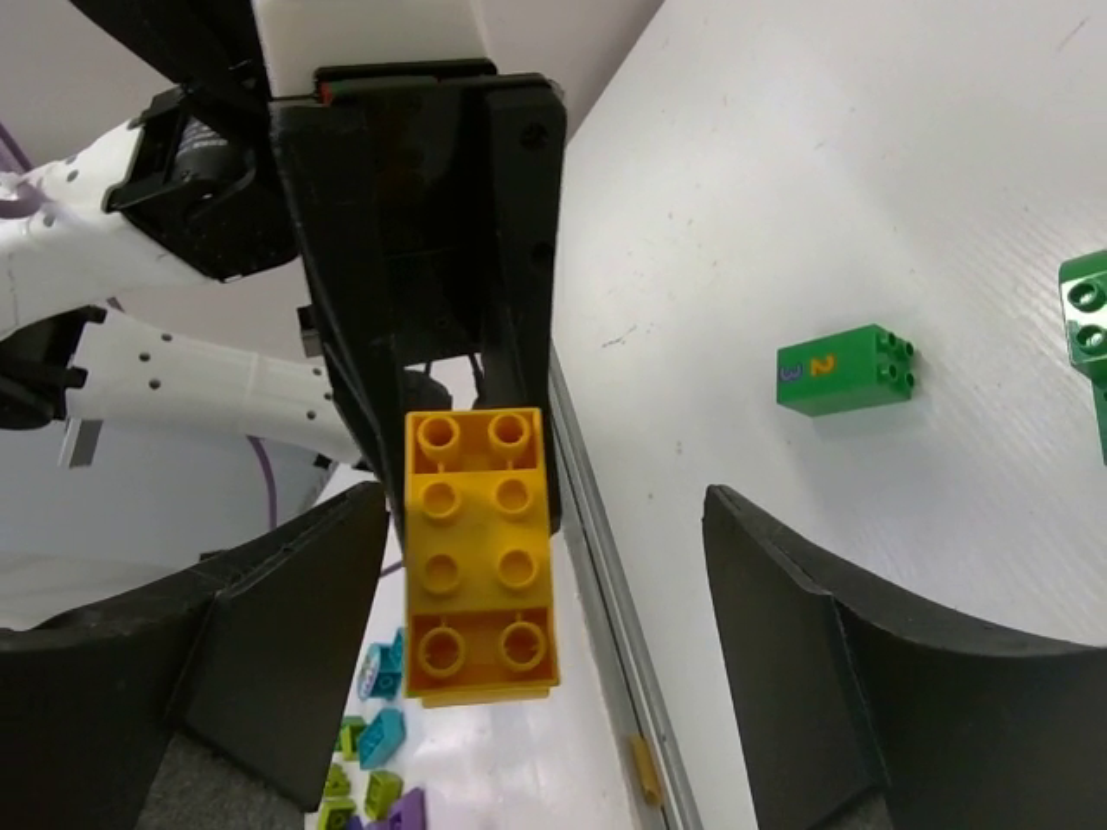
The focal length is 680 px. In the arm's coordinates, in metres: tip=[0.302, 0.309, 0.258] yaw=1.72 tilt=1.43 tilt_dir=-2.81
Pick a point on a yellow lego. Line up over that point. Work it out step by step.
Yellow lego: at (479, 554)
Spot straight below the gripper: (542, 497)
Offset right in the image: about -0.009 m
Offset up in the image: about -0.013 m
Image right, in the arm's axes = (cos(yaw), sin(yaw)) = (cos(1.72), sin(1.72)) = (-0.149, 0.989)
Image up, in the arm's axes = (-sin(yaw), cos(yaw)) = (-0.989, -0.149)
Move = offset right * image right + offset up * image up = -0.009 * (-0.149, 0.989) + (-0.013) * (-0.989, -0.149) = (0.014, -0.007) m
New position = tip + move = (0.302, 0.309) + (0.014, -0.007) = (0.316, 0.302) m
Length of the move = sqrt(0.014^2 + (-0.007)^2) = 0.016 m
Lined up before the move (within 0.02 m)? 0.016 < 0.02, so yes
